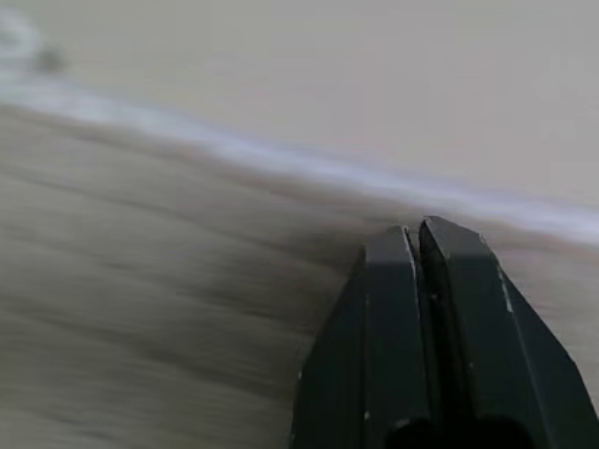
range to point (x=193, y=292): 104 mm.
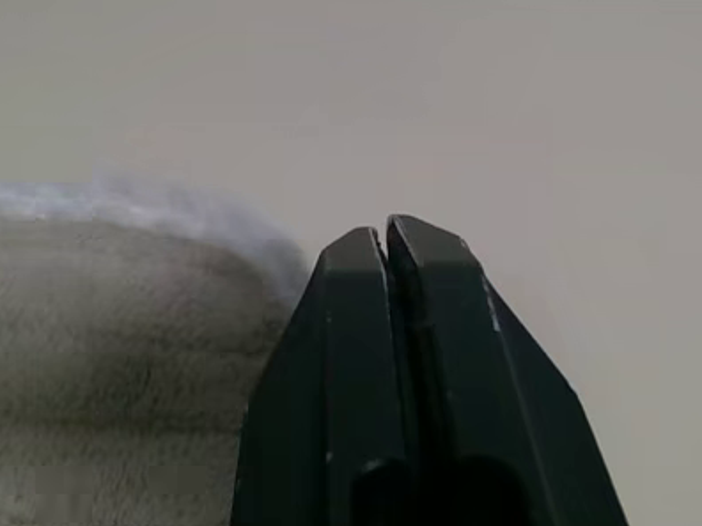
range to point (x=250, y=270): 112 mm.
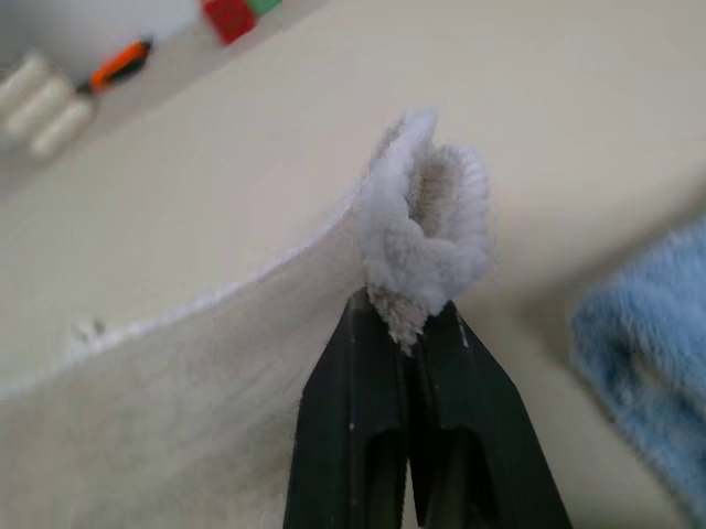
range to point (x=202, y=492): 136 mm.
